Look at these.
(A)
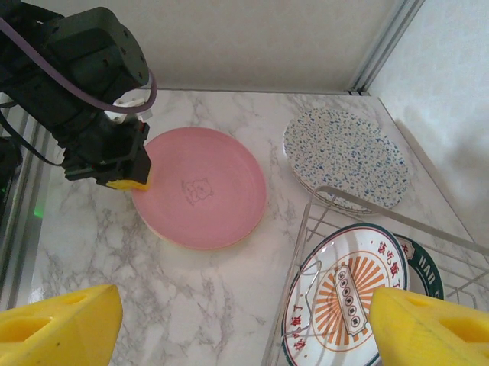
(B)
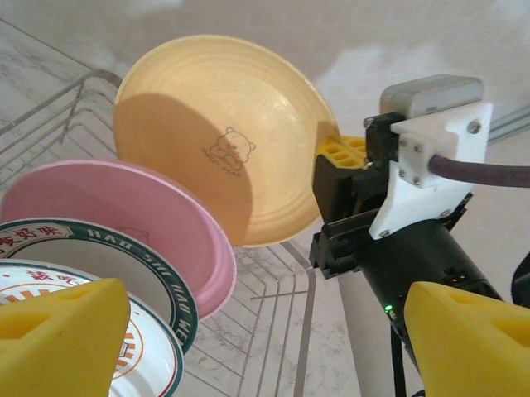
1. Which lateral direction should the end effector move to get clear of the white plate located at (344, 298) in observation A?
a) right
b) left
b
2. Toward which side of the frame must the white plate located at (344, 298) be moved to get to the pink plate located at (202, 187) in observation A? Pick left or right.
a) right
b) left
b
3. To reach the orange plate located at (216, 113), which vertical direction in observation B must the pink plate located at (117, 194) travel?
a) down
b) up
b
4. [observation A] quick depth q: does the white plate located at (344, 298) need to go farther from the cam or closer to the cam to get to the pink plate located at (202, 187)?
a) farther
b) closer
a
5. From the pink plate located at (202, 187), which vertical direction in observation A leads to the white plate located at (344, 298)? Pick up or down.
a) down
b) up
a
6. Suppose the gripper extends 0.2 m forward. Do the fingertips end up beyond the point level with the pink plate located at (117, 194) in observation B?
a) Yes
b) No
a
